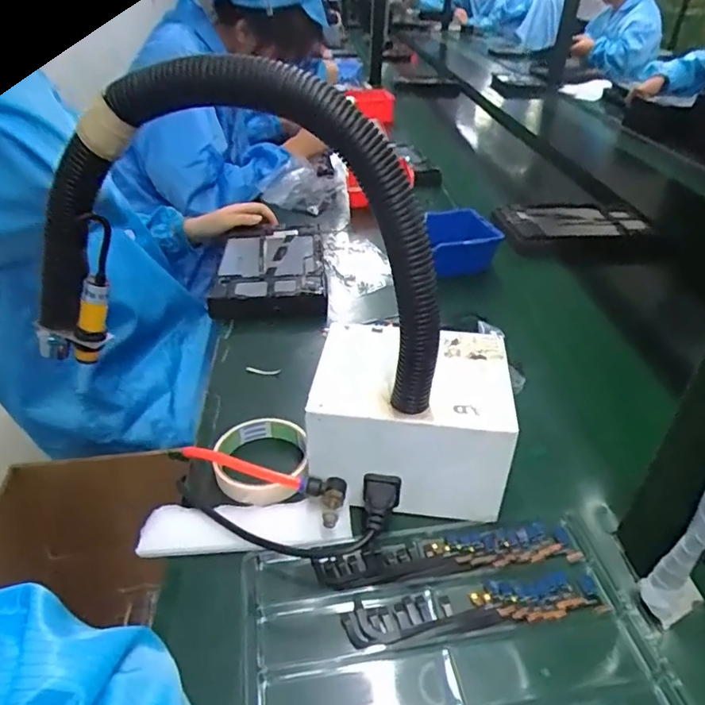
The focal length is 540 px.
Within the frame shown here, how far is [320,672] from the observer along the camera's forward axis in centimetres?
34.5

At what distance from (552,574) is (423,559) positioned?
9.6 centimetres

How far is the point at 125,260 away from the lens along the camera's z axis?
67.7cm

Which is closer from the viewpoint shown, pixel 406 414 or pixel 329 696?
pixel 329 696

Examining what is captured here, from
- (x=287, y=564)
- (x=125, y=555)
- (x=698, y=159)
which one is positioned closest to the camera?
(x=287, y=564)

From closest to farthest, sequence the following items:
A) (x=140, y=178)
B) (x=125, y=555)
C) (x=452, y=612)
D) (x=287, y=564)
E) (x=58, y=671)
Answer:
(x=58, y=671), (x=452, y=612), (x=287, y=564), (x=125, y=555), (x=140, y=178)

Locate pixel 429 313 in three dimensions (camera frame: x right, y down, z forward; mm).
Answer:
(53, -26, 367)

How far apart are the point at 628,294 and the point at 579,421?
257 millimetres

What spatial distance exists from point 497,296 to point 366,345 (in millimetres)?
383

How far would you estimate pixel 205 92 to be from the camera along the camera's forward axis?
0.294m

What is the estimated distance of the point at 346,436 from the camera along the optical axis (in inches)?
15.99

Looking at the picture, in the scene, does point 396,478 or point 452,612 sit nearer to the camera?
point 452,612

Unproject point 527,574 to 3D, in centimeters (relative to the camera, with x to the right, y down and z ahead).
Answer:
(13.0, 16.5, 40.1)

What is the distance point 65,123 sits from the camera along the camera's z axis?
1.372 ft

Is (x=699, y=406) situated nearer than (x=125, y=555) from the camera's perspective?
Yes

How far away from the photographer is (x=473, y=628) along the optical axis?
0.366 meters

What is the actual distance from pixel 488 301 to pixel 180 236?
51.1cm

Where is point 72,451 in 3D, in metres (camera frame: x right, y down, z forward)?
(-0.395, 0.139, 0.761)

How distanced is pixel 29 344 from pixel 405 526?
0.527m

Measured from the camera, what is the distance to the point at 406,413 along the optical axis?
39.6 cm

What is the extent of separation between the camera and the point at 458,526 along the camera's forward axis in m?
0.435

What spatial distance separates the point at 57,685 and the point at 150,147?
0.890 meters

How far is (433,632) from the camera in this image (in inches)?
14.28
